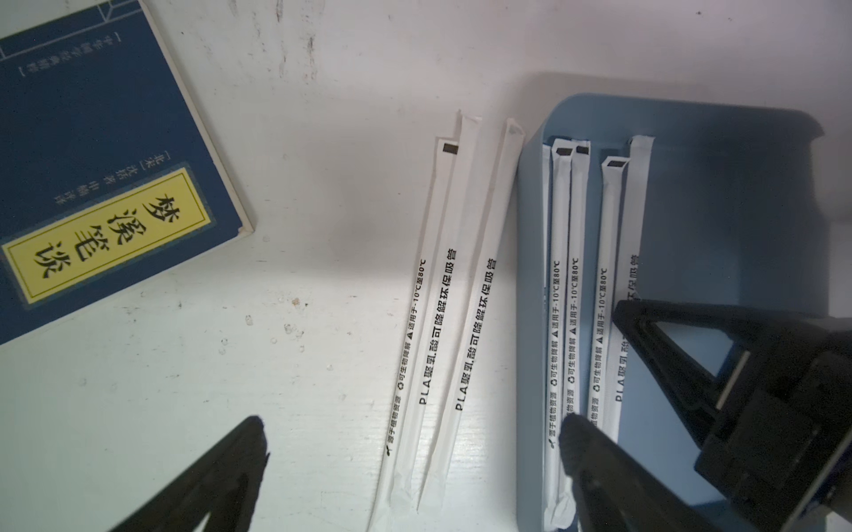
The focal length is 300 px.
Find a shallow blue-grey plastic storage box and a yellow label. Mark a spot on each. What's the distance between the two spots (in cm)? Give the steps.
Shallow blue-grey plastic storage box: at (735, 231), depth ~ 21.4 cm
Yellow label: at (84, 244), depth ~ 15.0 cm
Offset across the image ~ 39.6 cm
Depth offset = 21.4 - 15.0 = 6.4 cm
Straight-line distance = sqrt(offset across the image**2 + depth offset**2) = sqrt(39.6**2 + 6.4**2) = 40.1 cm
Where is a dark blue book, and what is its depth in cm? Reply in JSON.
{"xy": [120, 200], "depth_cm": 15.3}
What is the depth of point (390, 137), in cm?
18.2
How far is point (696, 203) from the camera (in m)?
0.21
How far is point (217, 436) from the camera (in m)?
0.17
